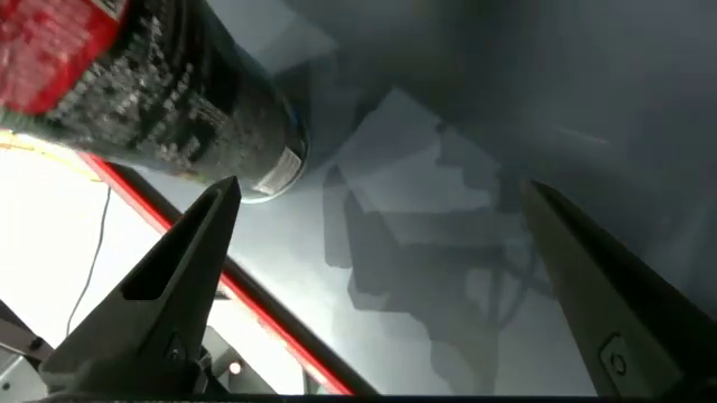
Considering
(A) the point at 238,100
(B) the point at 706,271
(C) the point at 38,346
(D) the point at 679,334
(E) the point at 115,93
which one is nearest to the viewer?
(D) the point at 679,334

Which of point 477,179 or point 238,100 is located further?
point 477,179

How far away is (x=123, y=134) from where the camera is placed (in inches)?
3.91

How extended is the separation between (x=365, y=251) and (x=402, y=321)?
4.5cm

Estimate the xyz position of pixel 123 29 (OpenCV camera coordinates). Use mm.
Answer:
(-52, -39, 81)

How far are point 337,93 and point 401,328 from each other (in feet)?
0.488

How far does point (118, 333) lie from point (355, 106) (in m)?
0.187

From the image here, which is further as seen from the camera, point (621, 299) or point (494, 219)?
point (494, 219)

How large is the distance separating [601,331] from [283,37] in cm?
23.4

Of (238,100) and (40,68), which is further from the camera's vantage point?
(238,100)

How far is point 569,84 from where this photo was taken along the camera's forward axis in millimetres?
223

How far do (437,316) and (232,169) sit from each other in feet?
0.454

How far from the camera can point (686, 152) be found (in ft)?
0.699

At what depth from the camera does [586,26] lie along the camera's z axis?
8.93 inches

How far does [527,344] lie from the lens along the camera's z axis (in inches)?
7.97

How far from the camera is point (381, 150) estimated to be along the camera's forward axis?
0.223m

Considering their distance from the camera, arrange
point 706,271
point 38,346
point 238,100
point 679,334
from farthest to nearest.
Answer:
point 38,346 > point 706,271 > point 238,100 > point 679,334

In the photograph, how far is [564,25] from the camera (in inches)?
8.96

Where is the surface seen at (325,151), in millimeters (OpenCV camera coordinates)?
(-19, -31, 226)

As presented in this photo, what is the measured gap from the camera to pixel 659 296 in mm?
75

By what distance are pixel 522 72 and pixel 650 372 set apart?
0.655 feet

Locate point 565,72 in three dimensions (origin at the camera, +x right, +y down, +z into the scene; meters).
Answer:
(0.131, -0.081, 0.224)

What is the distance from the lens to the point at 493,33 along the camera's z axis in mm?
230
